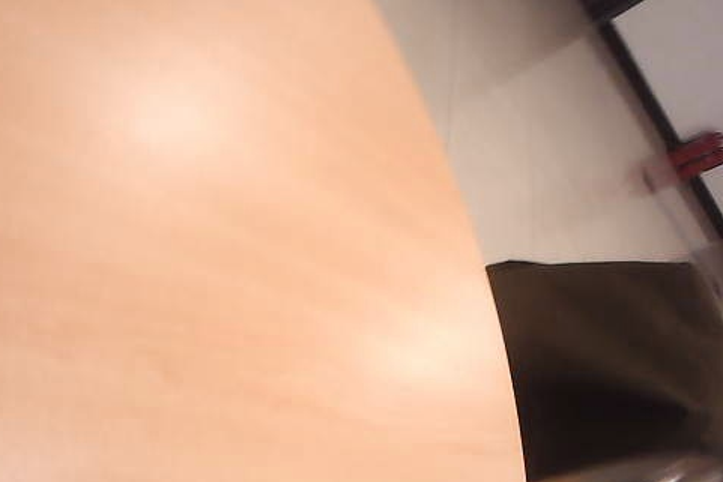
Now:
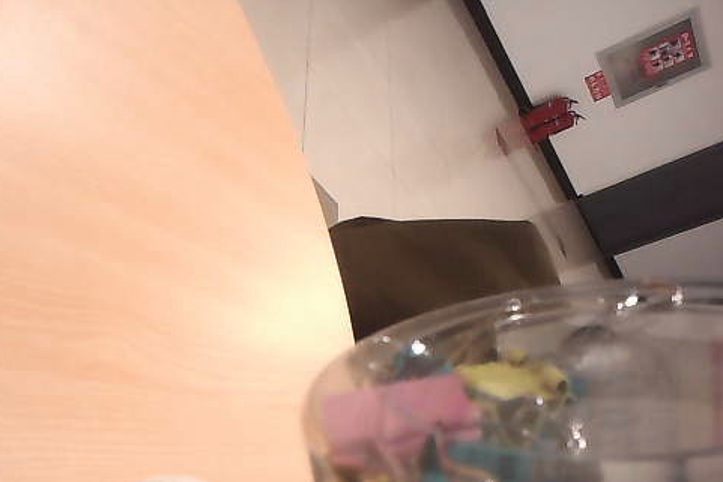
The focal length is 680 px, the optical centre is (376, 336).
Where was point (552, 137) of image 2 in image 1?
[704, 174]
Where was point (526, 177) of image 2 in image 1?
[675, 216]
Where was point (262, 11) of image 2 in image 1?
[407, 65]
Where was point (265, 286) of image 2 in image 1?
[428, 324]
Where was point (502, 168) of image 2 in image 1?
[648, 206]
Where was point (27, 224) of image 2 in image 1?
[235, 267]
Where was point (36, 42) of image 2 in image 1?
[242, 108]
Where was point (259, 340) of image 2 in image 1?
[423, 376]
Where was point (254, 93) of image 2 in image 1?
[419, 144]
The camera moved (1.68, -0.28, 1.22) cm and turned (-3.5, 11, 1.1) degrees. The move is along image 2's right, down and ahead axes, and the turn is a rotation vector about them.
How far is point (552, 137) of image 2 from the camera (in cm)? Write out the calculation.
In image 1: (704, 174)
Lens distortion: small
With the camera's turn undone = (704, 174) rotated by (3.5, -11, -1.1) degrees = (556, 137)
Parallax in x = 556 - 552 = 4 px, too small to triangulate
Estimated depth ~ 445.2 cm
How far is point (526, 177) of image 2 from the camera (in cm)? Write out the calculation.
In image 1: (675, 216)
Lens distortion: small
With the camera's turn undone = (675, 216) rotated by (3.5, -11, -1.1) degrees = (530, 177)
Parallax in x = 530 - 526 = 4 px, too small to triangulate
Estimated depth ~ 447.8 cm
